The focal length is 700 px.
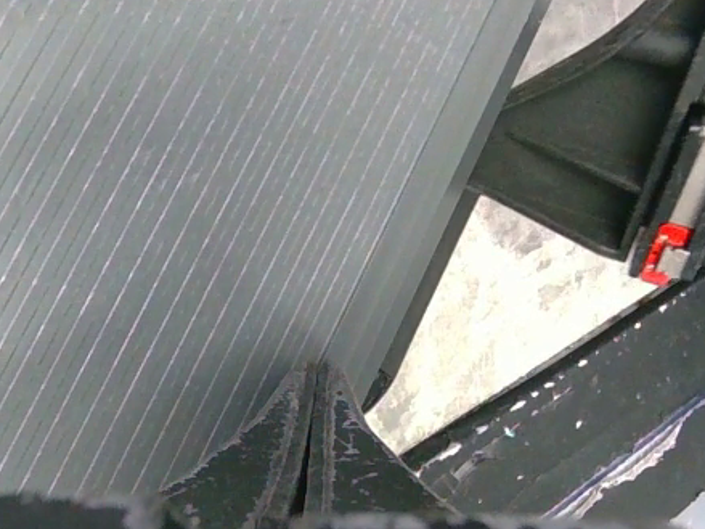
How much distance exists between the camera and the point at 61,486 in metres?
0.125

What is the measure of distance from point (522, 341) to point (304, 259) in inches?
7.52

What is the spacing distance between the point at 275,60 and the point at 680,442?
12.78 inches

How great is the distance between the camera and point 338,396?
11.9 cm

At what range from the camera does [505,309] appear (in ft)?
1.003

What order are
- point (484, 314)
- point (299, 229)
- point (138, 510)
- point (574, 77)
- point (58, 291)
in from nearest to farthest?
point (138, 510), point (58, 291), point (299, 229), point (574, 77), point (484, 314)

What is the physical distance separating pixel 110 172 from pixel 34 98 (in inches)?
0.70

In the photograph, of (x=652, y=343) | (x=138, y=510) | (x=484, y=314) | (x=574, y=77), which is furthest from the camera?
(x=652, y=343)

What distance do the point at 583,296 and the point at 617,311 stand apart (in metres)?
0.025

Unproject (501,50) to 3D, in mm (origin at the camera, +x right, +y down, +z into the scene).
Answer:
(36, -51, 168)

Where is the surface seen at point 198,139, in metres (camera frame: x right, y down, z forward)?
(-0.030, -0.024, 0.136)

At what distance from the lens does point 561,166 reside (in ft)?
0.741

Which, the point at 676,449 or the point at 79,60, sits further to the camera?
the point at 676,449

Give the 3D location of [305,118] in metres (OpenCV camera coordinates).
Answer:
(-0.009, -0.030, 0.143)

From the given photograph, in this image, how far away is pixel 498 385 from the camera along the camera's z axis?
30.8 cm

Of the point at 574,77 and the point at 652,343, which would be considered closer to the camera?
the point at 574,77

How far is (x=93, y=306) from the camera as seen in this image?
0.415 ft

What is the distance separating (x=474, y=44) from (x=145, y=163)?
0.082 meters

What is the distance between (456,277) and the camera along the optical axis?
292 millimetres

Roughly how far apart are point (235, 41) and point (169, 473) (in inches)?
3.38

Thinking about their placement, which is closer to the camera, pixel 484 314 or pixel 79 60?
pixel 79 60

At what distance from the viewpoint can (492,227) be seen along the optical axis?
299mm

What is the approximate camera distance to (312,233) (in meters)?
0.146
